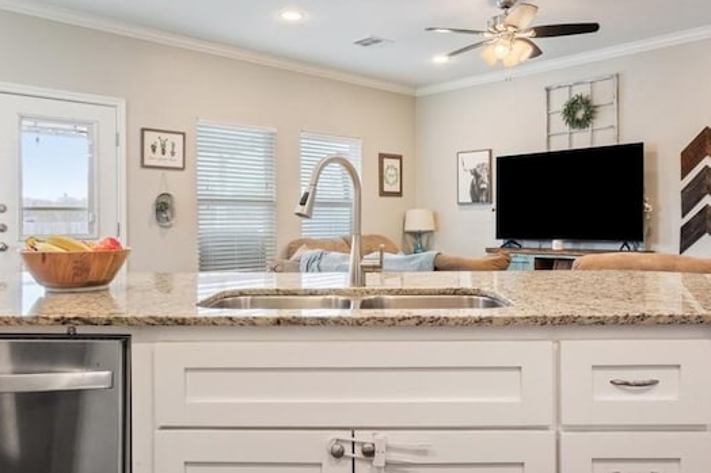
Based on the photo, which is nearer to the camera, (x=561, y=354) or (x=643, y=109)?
(x=561, y=354)

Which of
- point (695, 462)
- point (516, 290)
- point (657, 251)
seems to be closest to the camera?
point (695, 462)

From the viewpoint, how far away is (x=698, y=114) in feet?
15.6

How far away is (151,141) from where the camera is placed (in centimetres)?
467

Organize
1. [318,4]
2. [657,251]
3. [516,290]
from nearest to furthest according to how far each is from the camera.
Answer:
[516,290]
[318,4]
[657,251]

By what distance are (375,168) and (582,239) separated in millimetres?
2316

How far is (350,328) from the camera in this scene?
1233 millimetres

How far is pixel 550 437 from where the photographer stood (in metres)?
1.22

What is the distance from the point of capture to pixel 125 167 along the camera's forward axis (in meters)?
4.53

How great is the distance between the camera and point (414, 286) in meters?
1.75

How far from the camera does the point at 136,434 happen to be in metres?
1.24

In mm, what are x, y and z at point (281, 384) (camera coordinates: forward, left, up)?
(1238, 158, -314)

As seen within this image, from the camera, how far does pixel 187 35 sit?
4779 mm

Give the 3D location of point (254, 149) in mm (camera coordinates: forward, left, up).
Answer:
(5430, 956, 822)

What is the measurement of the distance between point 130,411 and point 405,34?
4185 millimetres

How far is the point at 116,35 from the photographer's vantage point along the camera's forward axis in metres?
4.47

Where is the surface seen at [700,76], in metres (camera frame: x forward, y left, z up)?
(4.73, -2.84, 1.32)

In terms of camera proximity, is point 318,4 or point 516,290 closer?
point 516,290

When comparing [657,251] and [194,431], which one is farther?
[657,251]

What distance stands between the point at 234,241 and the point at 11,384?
4.11 metres

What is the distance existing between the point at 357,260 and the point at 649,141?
13.9 ft

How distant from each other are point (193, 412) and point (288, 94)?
4762 millimetres

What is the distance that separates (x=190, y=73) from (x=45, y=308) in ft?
13.0
